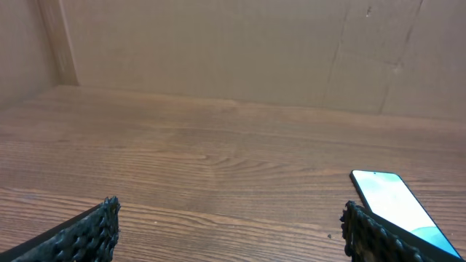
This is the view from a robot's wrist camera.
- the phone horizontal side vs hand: right
